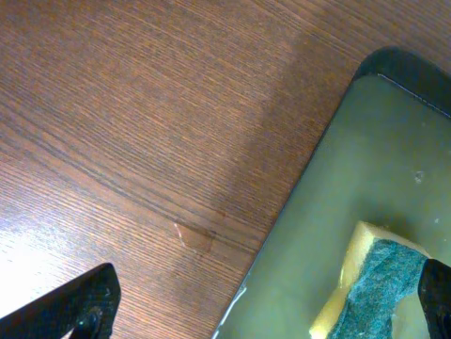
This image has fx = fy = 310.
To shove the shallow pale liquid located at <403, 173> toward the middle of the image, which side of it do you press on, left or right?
right
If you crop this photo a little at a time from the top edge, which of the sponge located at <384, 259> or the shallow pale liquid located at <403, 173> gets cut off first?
the shallow pale liquid
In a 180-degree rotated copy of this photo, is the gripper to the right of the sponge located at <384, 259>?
yes
